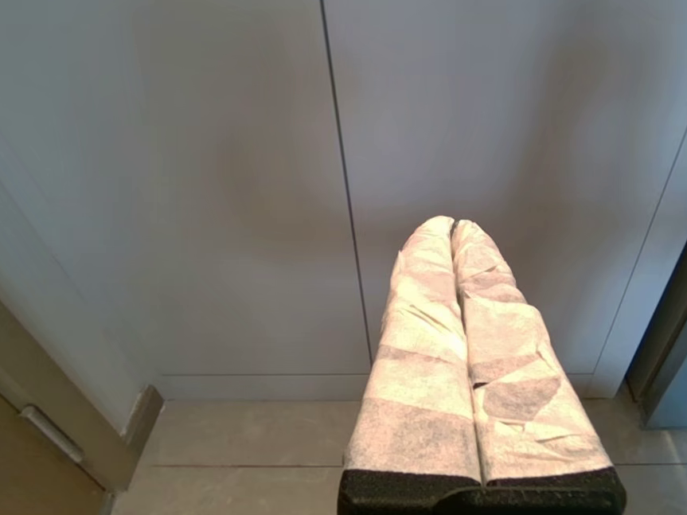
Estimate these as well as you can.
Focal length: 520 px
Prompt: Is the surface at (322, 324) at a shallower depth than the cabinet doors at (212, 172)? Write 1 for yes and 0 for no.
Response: 0

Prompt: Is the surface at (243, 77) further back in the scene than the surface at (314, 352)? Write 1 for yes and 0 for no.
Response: 0

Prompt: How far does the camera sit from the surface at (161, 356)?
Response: 106.6cm

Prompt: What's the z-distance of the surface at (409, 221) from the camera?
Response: 77.5cm

